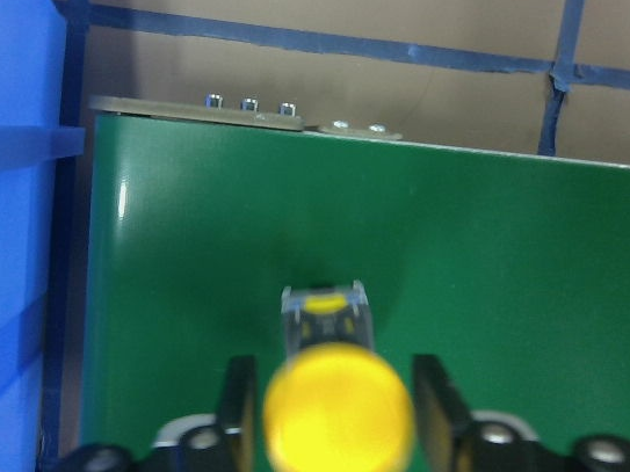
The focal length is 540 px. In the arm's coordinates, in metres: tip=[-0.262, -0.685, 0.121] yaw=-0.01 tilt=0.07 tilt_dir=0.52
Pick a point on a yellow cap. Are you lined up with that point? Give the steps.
Yellow cap: at (340, 408)
Where the gripper would land: (332, 388)
Gap right in the picture: about 0.001 m
Gap up in the picture: about 0.000 m
Picture right, in the arm's axes = (cos(yaw), sin(yaw)) = (cos(-0.01), sin(-0.01)) = (1.000, -0.010)
Picture up, in the arm's axes = (-sin(yaw), cos(yaw)) = (0.010, 1.000)
Move = gap right * picture right + gap up * picture up = 0.001 * (1.000, -0.010) + 0.000 * (0.010, 1.000) = (0.001, 0.000) m
Target = tip + move = (-0.262, -0.685) + (0.001, 0.000) = (-0.261, -0.685) m
Length of the move = sqrt(0.001^2 + 0.000^2) = 0.001 m
Lined up (within 0.02 m)? 0.001 < 0.02, so yes
